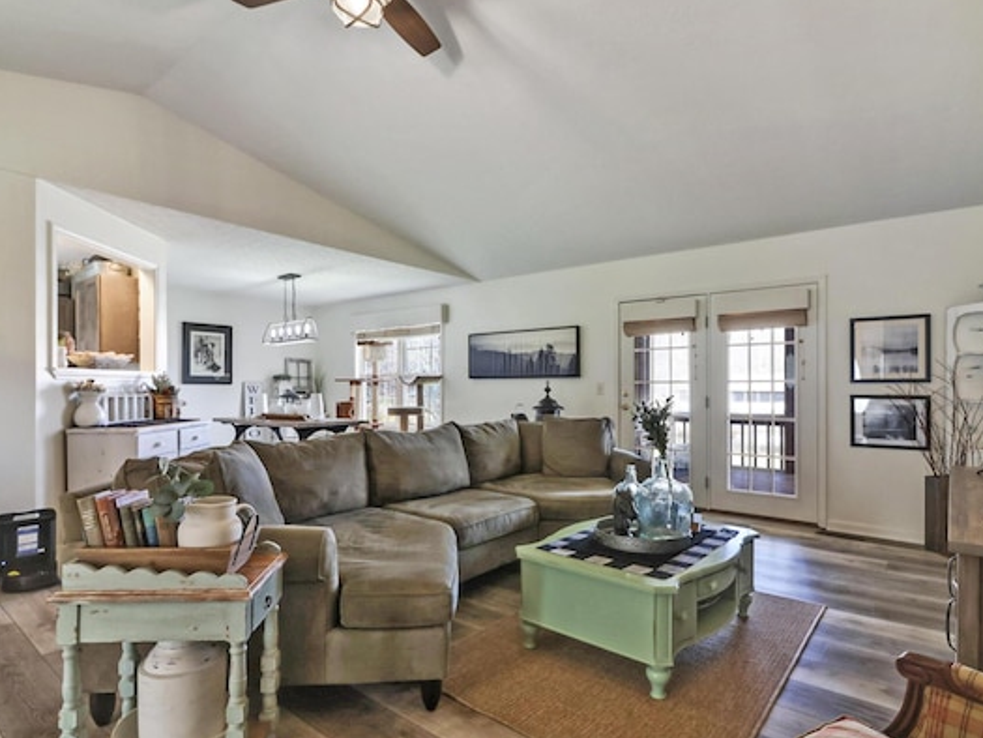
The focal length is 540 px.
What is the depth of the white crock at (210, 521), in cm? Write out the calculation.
Edge pixels: (178, 521), (244, 521)
Real size ≈ 17.8 cm
Size in the image = 244 - 178 = 66 px
Depth = focal length * real size / size in the image = 540 * 17.8 / 66 = 145.6 cm
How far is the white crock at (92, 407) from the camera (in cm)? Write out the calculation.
Edge pixels: (89, 391), (89, 427)
Real size ≈ 24.3 cm
Size in the image = 427 - 391 = 36 px
Depth = focal length * real size / size in the image = 540 * 24.3 / 36 = 364.5 cm
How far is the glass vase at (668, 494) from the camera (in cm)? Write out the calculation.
Edge pixels: (663, 456), (663, 539)
Real size ≈ 36.5 cm
Size in the image = 539 - 456 = 83 px
Depth = focal length * real size / size in the image = 540 * 36.5 / 83 = 237.5 cm
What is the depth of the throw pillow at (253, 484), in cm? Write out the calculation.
Edge pixels: (234, 443), (264, 525)
Real size ≈ 35.8 cm
Size in the image = sqrt((264 - 234)^2 + (525 - 443)^2) = 87 px
Depth = focal length * real size / size in the image = 540 * 35.8 / 87 = 222.2 cm
